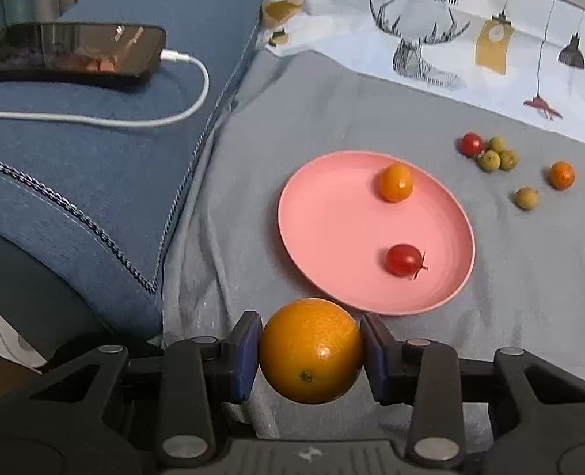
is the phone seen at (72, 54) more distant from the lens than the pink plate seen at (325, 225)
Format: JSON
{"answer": false}
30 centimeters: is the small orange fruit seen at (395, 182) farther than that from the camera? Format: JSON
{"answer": true}
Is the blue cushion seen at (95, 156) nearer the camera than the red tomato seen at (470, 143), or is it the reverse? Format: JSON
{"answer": "blue cushion"}
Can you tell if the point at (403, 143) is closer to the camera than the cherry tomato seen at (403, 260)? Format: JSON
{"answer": false}
